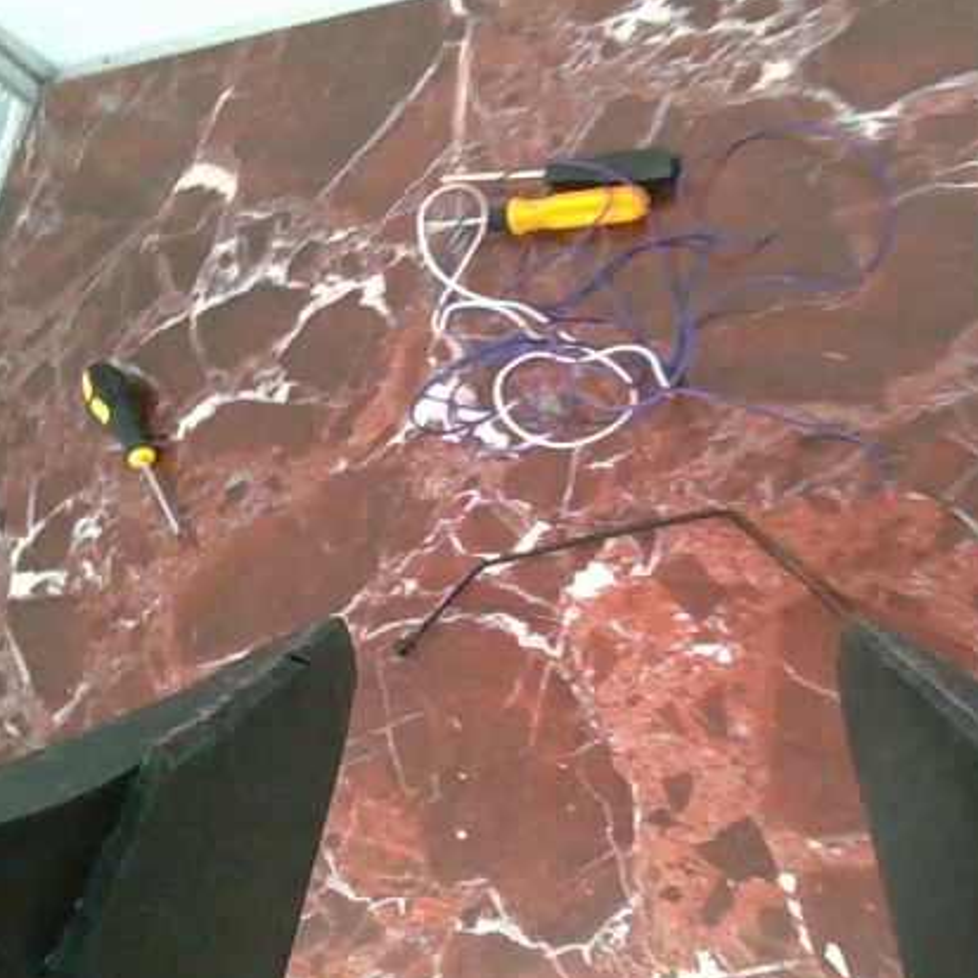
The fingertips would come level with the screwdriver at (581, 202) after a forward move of 33.8 centimeters.
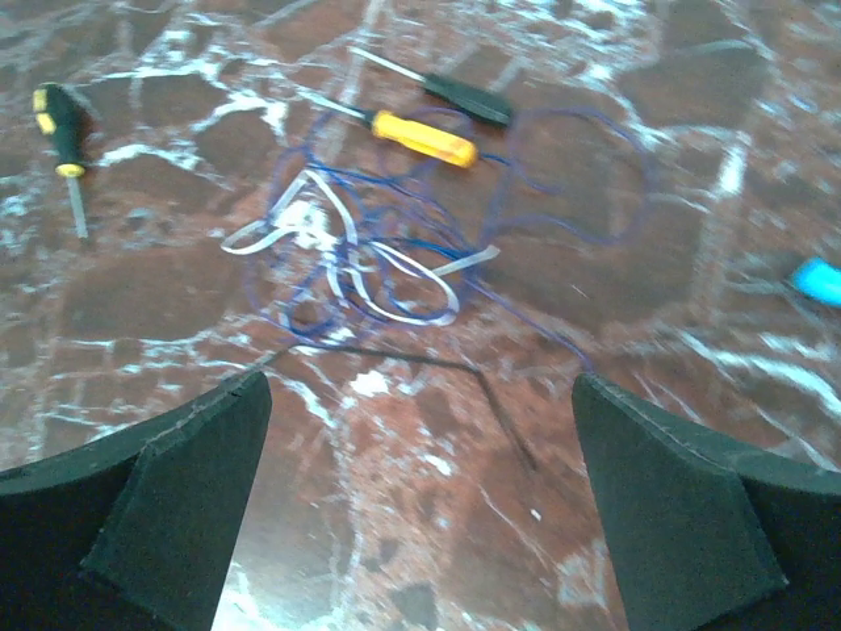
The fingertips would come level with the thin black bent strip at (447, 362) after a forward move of 10.5 centimeters.
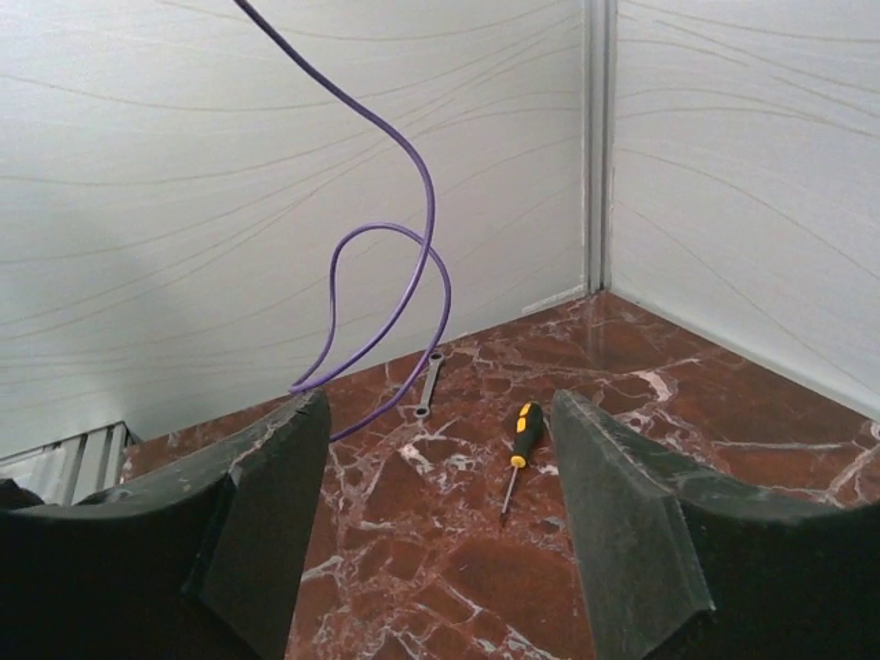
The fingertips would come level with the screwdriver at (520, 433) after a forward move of 18.7 centimeters.
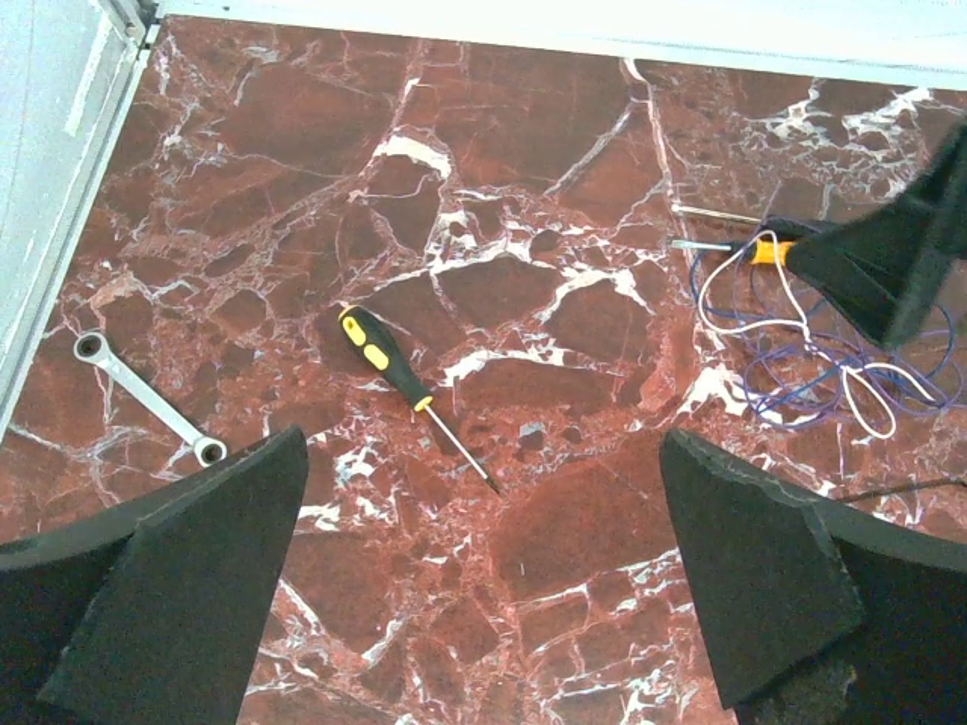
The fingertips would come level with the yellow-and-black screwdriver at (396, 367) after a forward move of 16.3 centimeters.
